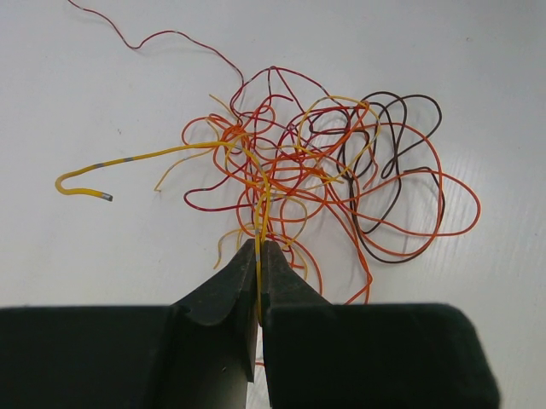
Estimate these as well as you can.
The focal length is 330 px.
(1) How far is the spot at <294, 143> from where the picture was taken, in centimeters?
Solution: 27.7
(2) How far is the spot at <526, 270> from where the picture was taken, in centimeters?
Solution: 24.1
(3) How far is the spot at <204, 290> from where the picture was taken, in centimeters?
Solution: 8.9
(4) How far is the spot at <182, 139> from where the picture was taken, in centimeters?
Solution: 28.9
